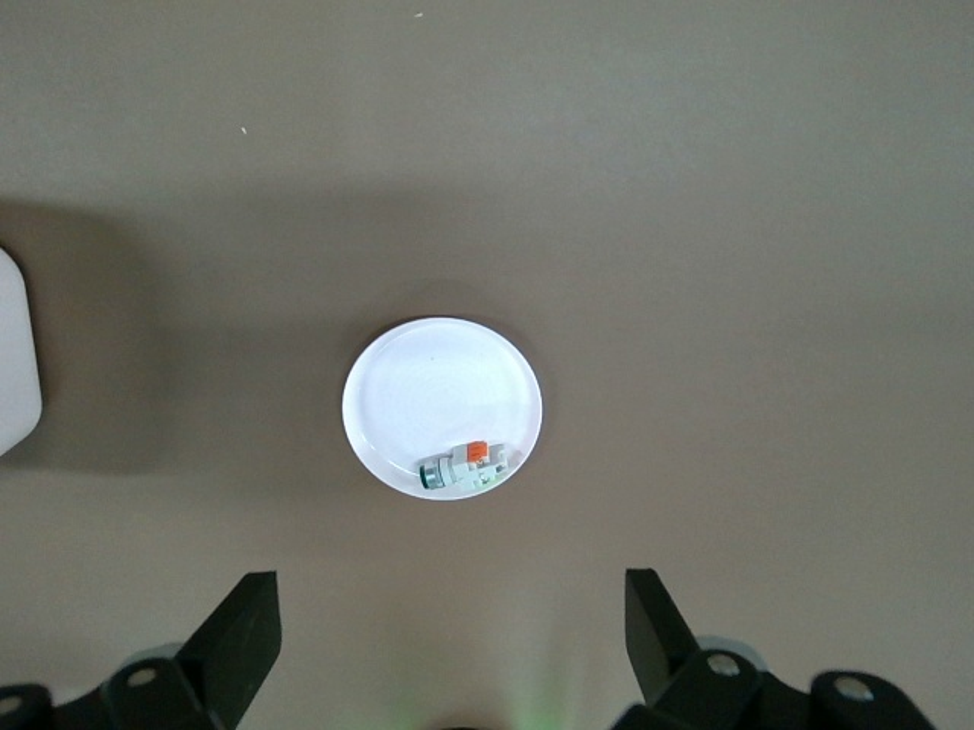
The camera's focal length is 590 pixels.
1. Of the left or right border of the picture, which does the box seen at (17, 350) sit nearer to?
left
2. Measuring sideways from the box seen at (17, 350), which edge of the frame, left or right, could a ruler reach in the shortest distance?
left
